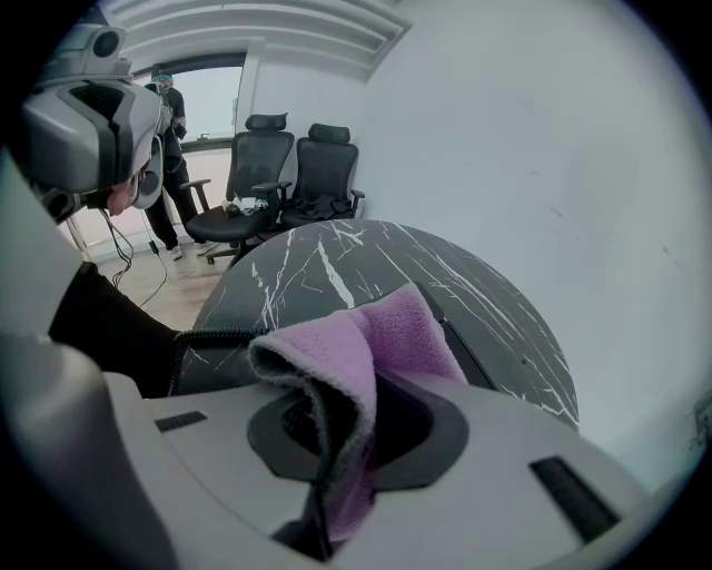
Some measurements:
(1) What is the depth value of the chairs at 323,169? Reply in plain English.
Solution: From where the picture was taken, the chairs at 323,169 are about 1207 mm away.
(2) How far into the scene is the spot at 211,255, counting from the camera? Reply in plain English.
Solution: The camera depth at the spot at 211,255 is 1061 mm.
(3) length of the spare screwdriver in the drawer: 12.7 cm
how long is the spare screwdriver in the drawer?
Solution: the spare screwdriver is 12.7 cm long.
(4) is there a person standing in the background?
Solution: yes, someone in dark clothes is standing near the window.
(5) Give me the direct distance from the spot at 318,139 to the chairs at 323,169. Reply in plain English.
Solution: From the spot at 318,139 to the chairs at 323,169 it is 266 mm.
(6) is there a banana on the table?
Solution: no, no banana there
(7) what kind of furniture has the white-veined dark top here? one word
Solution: table
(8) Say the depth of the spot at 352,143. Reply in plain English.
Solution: The spot at 352,143 lies at roughly 1264 mm from the camera.
